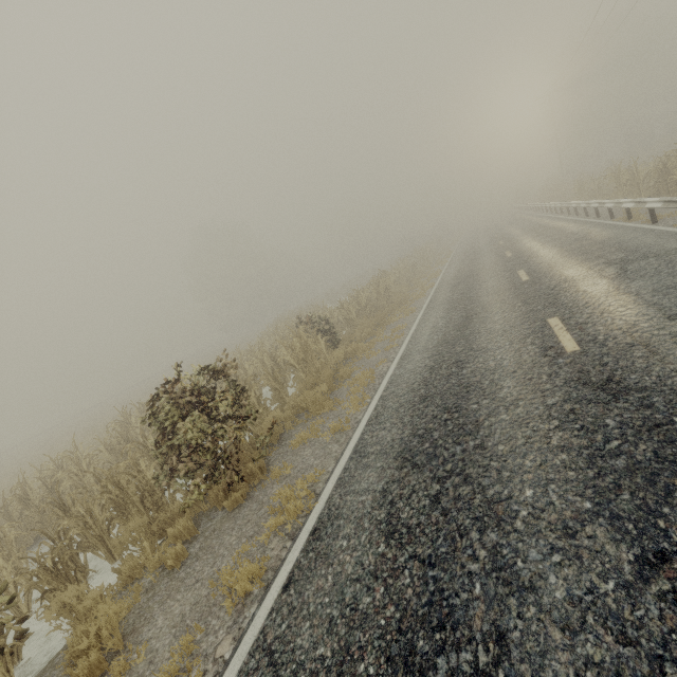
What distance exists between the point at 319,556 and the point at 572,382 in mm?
3870

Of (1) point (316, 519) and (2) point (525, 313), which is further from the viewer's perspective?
(2) point (525, 313)

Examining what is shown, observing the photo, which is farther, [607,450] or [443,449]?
[443,449]

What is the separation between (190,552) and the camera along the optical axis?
17.2 feet

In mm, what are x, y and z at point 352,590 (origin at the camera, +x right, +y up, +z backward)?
(132, -2338, -3137)

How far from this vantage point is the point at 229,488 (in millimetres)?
6145

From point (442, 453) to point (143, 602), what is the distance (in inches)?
180

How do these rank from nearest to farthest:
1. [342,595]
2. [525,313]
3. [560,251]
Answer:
[342,595]
[525,313]
[560,251]

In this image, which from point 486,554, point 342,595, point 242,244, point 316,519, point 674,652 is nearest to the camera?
point 674,652

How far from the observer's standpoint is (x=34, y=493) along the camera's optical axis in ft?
29.6

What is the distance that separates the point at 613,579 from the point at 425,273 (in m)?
24.8

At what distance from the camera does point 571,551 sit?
8.39 feet

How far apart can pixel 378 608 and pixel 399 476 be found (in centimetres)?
166

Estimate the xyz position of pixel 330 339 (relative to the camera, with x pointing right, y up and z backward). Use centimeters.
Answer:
(-32, -2, -1366)

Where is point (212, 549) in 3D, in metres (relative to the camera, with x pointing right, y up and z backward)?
(-1.90, -3.17, -5.09)

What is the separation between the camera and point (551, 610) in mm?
2271

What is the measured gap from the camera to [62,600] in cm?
485

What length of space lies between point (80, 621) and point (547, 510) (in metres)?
6.34

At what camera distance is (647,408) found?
352cm

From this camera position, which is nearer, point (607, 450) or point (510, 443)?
point (607, 450)

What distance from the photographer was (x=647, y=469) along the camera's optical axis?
2.89 meters

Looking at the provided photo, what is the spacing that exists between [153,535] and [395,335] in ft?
27.6
